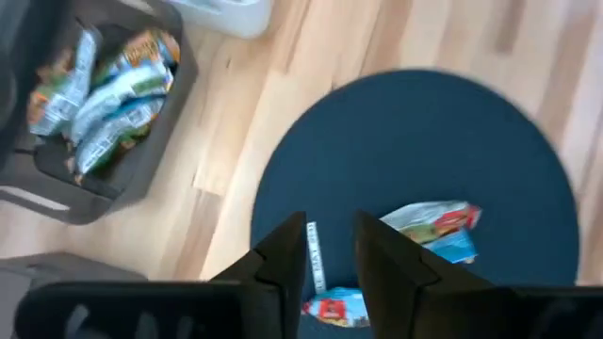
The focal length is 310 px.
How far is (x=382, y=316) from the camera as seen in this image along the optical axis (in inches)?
3.11

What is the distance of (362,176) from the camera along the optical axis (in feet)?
1.09

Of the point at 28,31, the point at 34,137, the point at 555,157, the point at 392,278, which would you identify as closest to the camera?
the point at 392,278

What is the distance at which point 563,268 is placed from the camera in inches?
13.51

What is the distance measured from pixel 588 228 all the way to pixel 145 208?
498 mm

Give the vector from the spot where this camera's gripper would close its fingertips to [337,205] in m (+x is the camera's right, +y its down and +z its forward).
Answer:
(0.027, 0.017, 0.220)

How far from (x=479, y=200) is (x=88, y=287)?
0.38m

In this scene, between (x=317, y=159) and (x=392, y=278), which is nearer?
(x=392, y=278)

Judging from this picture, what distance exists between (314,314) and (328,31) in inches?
11.80

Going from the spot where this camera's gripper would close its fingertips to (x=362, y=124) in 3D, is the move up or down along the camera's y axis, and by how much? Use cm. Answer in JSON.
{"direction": "up", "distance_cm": 7.2}

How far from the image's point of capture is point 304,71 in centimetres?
33.6

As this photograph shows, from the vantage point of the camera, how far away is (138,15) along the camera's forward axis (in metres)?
0.29

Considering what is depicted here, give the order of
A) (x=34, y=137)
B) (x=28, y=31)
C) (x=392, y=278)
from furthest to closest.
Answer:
(x=34, y=137), (x=28, y=31), (x=392, y=278)

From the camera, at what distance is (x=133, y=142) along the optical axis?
0.31 metres

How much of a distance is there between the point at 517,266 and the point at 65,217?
1.522 ft

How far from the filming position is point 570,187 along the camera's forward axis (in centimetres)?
34.8

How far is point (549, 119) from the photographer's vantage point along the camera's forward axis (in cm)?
35.3

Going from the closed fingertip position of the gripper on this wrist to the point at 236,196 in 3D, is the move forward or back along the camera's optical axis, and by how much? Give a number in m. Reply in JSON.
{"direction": "forward", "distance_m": 0.216}

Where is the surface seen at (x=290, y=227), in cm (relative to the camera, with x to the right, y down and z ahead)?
(-0.4, 1.6, 9.0)

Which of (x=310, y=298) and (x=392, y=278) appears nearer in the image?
(x=392, y=278)

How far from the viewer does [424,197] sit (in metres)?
0.34

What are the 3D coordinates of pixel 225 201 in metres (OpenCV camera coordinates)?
(-0.083, 0.031, 0.324)

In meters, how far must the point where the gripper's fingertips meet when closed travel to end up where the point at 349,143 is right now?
0.23

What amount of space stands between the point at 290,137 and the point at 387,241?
0.851ft

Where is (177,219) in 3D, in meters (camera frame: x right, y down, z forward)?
(-0.133, 0.050, 0.320)

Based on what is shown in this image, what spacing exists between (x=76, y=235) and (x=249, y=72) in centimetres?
24.8
